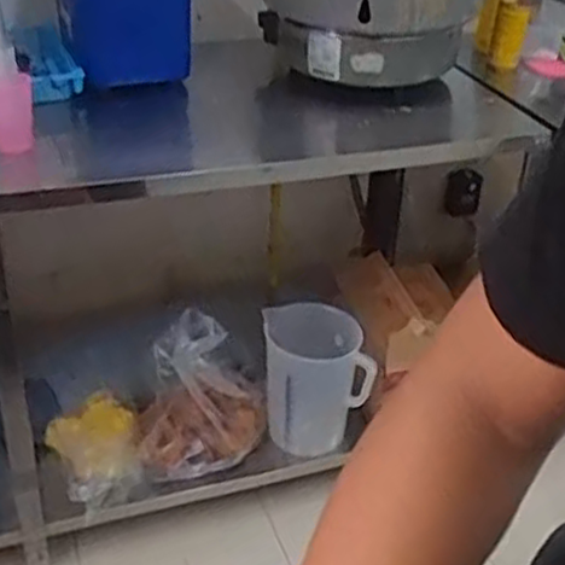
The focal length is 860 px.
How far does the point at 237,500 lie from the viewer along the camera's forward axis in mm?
1799

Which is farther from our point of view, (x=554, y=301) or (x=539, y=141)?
(x=539, y=141)

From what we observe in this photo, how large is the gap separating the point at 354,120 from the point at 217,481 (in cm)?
78.1

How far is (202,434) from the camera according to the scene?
5.818 ft

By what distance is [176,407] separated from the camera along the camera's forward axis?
1.758 meters

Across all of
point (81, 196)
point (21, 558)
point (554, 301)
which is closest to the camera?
point (554, 301)

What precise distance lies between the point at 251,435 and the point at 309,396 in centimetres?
14.5

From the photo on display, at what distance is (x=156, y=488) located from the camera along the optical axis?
1746mm

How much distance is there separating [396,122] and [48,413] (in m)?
0.998

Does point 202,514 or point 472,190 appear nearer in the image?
point 202,514

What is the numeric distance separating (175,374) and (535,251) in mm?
1434

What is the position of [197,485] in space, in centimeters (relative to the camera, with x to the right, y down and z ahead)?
(-17.2, 41.2, 177.0)

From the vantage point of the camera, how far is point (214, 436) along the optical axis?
1783mm

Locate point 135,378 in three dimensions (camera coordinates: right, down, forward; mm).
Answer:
(-350, 229, 2081)

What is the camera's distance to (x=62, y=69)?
1.576 meters

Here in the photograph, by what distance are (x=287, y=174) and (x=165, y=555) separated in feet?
2.699

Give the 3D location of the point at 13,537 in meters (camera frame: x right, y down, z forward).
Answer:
(-0.502, 0.478, 1.652)

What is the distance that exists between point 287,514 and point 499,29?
1127mm

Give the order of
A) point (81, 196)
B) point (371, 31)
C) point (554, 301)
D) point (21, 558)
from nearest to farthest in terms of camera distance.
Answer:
point (554, 301), point (81, 196), point (371, 31), point (21, 558)

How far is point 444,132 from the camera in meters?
1.690

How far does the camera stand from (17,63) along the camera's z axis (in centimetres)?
151.9

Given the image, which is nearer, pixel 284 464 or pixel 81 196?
pixel 81 196

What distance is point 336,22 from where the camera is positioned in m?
1.534
